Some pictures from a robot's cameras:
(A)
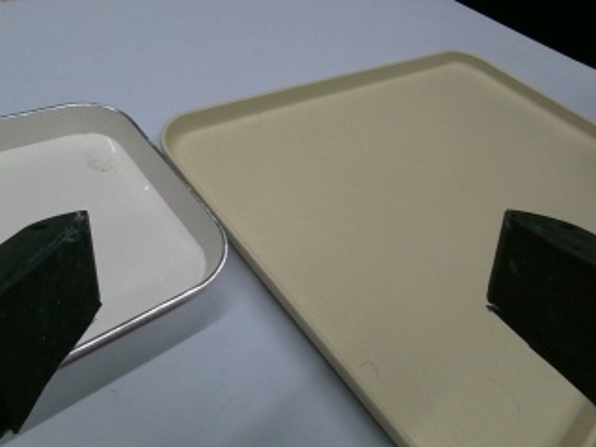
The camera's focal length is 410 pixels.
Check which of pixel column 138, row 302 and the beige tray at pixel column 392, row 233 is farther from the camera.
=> The beige tray at pixel column 392, row 233 is further away.
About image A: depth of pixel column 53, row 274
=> About 7.1cm from the camera.
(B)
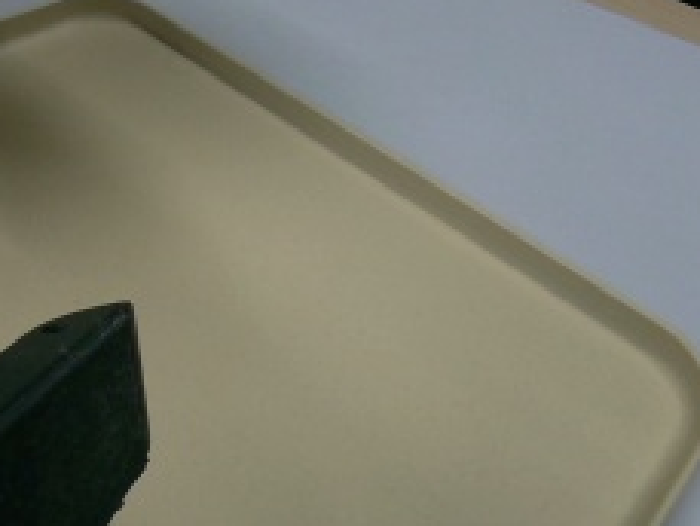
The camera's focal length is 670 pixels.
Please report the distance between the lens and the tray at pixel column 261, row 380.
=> Maybe 22.7cm.
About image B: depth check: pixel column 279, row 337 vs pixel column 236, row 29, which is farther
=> Probably pixel column 236, row 29.
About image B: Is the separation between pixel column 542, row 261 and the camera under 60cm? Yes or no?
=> yes
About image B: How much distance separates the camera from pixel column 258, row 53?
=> Pixel column 258, row 53 sits about 37.0cm away.
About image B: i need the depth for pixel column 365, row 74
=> It's about 35.9cm away.
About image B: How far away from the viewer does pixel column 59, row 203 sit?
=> Its depth is about 28.2cm.
